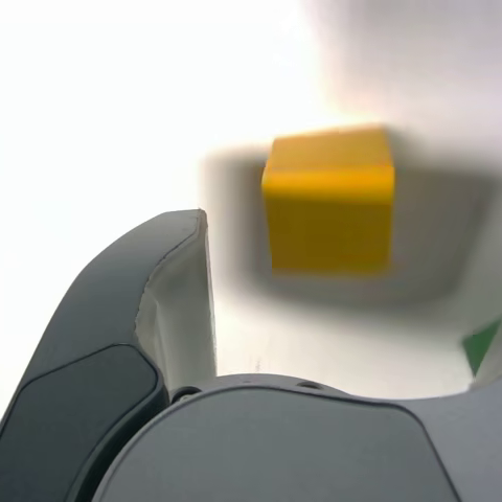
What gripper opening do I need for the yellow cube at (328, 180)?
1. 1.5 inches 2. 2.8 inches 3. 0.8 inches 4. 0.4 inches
1
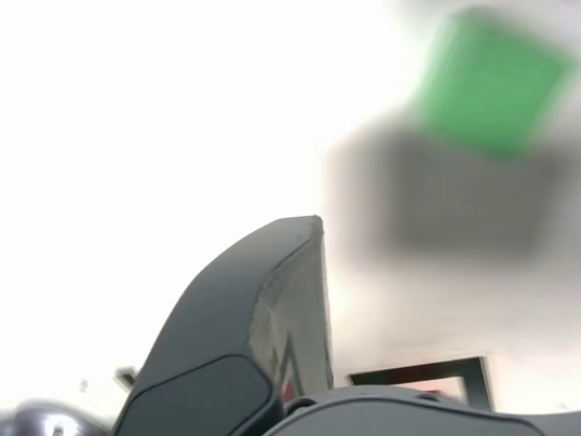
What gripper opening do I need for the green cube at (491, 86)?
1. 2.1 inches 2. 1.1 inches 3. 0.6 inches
1
